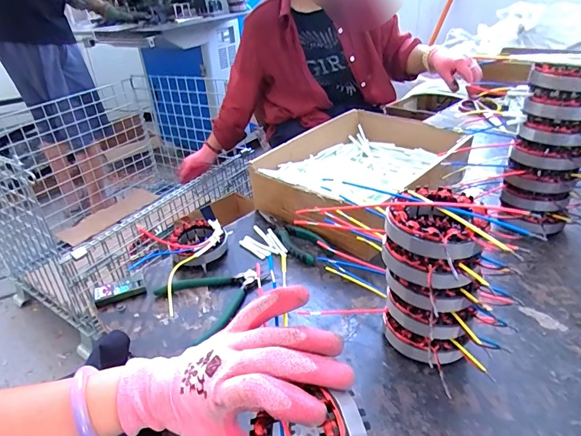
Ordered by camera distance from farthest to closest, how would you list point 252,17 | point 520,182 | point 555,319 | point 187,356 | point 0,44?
point 0,44
point 252,17
point 520,182
point 555,319
point 187,356

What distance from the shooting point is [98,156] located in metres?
1.524

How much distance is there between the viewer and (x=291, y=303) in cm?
27.6

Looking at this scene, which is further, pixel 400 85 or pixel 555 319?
pixel 400 85

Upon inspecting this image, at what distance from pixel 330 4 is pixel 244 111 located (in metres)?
0.378

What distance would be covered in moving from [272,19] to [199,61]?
0.827m

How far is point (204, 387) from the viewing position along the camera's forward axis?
0.875ft

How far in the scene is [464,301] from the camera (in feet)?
1.248

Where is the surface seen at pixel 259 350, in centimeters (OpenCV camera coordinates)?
(-2.1, 8.8, 26.4)

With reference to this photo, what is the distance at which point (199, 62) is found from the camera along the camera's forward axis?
1787mm

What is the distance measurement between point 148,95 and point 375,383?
1579 millimetres

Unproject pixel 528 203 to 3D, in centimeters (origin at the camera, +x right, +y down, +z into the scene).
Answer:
(33.0, -2.0, 58.4)

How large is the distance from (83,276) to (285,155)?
645mm

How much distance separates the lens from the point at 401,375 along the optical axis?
1.354 ft

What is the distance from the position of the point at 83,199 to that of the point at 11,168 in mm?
564

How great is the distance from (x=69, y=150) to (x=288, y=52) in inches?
38.30

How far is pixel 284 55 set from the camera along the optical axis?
1.119m

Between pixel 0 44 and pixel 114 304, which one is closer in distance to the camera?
pixel 114 304

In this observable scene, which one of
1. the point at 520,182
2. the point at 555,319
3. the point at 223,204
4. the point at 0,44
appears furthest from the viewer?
the point at 0,44

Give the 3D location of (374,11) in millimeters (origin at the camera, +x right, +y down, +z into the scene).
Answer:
(224, -556, 1094)

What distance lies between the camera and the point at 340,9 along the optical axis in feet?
3.502

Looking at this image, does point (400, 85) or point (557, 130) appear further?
point (400, 85)

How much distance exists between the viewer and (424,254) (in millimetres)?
347
